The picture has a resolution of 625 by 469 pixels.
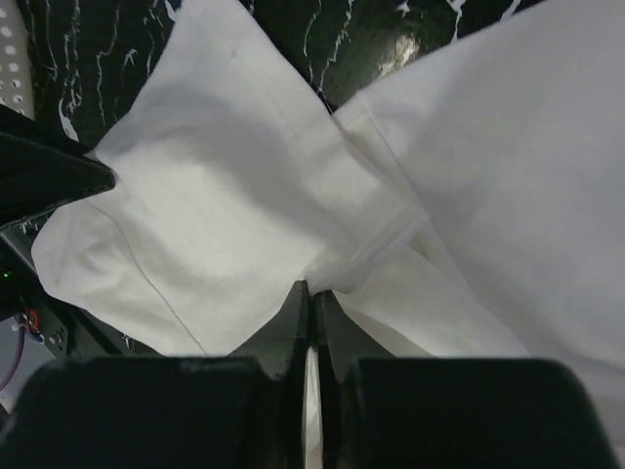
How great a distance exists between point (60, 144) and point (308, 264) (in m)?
0.158

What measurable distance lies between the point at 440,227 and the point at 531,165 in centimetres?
4.3

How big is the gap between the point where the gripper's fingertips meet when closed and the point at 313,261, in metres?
0.021

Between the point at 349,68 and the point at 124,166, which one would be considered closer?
the point at 349,68

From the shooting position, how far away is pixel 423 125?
15.5cm

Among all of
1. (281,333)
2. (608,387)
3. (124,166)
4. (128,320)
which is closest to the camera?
(281,333)

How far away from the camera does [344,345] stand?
0.085 m

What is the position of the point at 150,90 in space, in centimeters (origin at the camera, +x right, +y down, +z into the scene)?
(-9.5, -8.5, 21.8)

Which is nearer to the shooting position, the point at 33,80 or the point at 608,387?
the point at 608,387

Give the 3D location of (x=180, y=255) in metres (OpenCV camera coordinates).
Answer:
(-0.081, 0.010, 0.227)

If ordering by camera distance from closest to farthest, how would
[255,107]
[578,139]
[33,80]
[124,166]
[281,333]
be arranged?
[281,333] < [578,139] < [255,107] < [124,166] < [33,80]

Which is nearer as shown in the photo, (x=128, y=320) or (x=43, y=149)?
(x=43, y=149)

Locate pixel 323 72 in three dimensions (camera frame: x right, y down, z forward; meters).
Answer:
(0.003, -0.074, 0.169)

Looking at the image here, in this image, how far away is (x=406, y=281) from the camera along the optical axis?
0.157 metres

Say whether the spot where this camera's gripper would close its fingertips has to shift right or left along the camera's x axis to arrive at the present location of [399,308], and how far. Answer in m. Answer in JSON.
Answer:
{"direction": "right", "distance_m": 0.036}

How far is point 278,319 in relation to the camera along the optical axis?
10.2 centimetres

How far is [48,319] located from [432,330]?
45.9 cm

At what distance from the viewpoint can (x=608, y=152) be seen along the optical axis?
0.126 metres

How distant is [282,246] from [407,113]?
7.9 cm

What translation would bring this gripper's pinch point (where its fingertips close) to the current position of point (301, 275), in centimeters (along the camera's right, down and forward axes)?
(-0.5, -0.3, 2.5)

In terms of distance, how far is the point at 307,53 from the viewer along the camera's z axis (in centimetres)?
17.0

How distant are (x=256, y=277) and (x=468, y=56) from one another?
135 mm

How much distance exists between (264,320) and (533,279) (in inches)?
4.99

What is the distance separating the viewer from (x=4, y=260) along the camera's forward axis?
17.16 inches

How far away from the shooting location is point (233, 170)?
18.6 centimetres

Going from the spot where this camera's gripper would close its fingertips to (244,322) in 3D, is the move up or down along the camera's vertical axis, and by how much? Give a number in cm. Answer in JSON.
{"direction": "down", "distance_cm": 2.6}

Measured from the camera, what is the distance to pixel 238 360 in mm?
37
